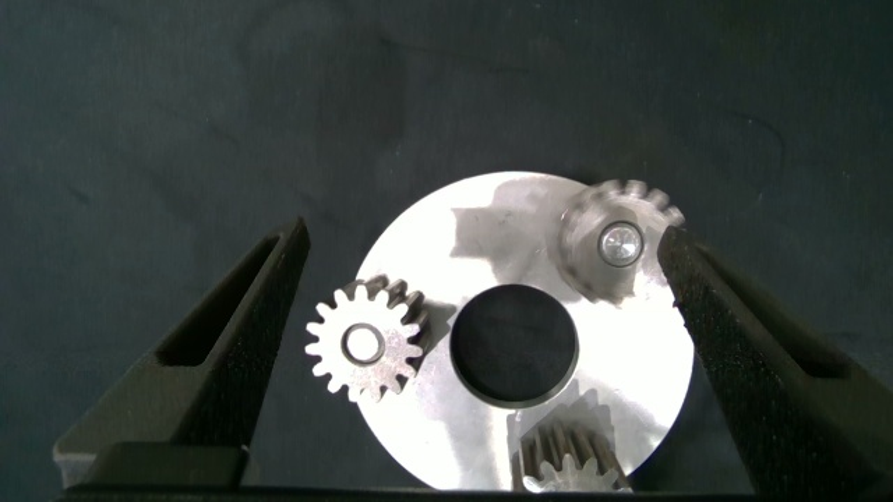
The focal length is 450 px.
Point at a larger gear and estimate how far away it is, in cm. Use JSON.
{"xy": [613, 244], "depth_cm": 15.5}
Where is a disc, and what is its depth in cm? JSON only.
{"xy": [635, 370], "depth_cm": 17.4}
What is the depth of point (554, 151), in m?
0.18
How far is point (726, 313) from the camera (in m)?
0.09
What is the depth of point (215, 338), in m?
0.09
